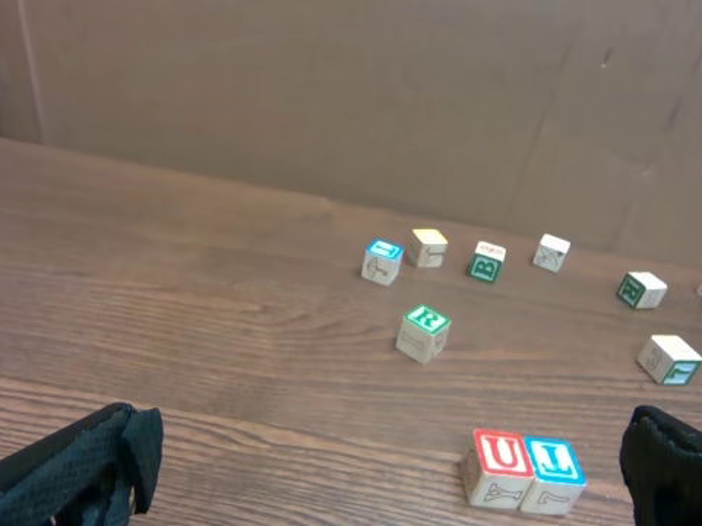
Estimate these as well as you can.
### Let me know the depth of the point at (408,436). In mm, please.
307 mm.

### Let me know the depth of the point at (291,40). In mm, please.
546 mm.

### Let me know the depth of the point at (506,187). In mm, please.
592 mm.

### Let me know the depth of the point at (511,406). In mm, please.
344 mm.

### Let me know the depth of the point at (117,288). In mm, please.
395 mm.

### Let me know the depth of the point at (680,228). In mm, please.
587 mm.

